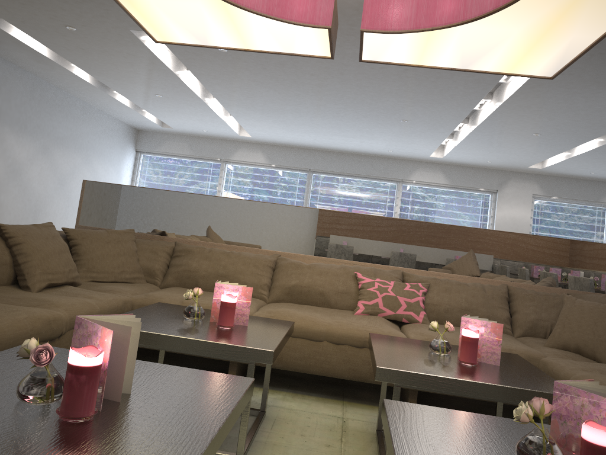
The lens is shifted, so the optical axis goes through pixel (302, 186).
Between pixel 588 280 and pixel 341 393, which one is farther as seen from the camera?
pixel 588 280

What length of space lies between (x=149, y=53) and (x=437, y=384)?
4.76 meters

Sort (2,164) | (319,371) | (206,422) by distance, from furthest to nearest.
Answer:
(2,164)
(319,371)
(206,422)

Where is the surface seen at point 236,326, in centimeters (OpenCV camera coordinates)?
(-27, 57, 212)

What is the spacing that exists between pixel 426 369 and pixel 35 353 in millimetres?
1243

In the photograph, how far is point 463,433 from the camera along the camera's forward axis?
1.19 meters

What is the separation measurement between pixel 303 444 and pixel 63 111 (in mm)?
7143

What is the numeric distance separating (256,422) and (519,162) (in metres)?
7.85

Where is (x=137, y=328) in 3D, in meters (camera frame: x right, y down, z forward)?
(-0.37, 0.32, 1.18)

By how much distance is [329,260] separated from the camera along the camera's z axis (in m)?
3.52

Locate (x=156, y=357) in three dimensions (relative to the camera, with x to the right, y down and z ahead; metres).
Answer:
(-0.86, 1.00, 3.06)

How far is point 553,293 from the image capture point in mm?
3179

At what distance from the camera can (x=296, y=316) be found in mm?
2710

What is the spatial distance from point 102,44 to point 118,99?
2.72 m

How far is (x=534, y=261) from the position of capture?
11.1ft

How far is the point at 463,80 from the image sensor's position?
5.10 m

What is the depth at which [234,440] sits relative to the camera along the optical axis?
2010 millimetres

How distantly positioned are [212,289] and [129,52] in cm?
338

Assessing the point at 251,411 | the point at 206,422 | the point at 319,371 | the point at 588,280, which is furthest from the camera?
the point at 588,280

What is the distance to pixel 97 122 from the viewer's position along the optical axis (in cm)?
891

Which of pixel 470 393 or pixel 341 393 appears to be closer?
pixel 470 393

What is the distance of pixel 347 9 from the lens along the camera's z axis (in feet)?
12.7

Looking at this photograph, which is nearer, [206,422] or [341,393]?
[206,422]
